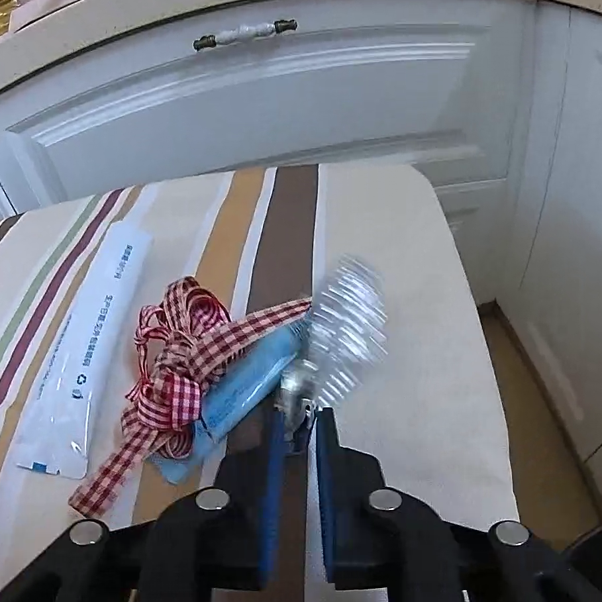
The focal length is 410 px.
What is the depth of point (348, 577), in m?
0.067
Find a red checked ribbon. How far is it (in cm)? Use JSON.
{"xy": [199, 333], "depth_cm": 13.6}
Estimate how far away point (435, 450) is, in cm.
12.8
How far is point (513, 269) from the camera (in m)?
0.719
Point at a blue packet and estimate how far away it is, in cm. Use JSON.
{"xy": [253, 375], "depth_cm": 14.5}
